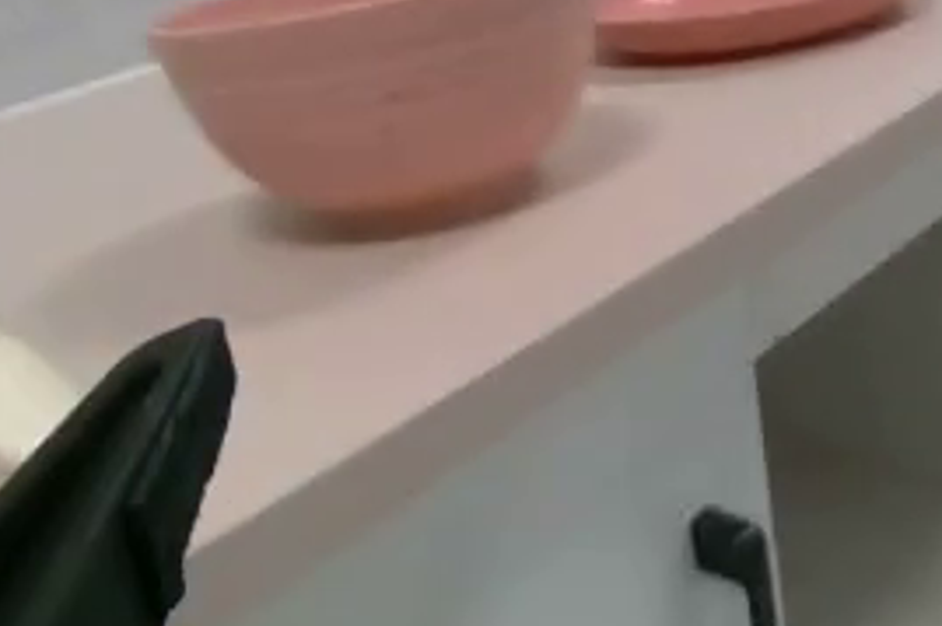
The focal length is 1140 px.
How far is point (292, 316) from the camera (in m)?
0.322
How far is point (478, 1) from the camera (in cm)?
32.8
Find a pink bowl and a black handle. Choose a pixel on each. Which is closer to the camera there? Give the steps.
Pink bowl: at (379, 75), depth ~ 32.7 cm
Black handle: at (723, 533), depth ~ 37.6 cm
Comparison: 32.7 < 37.6
Closer to the camera: pink bowl
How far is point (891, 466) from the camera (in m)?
0.847
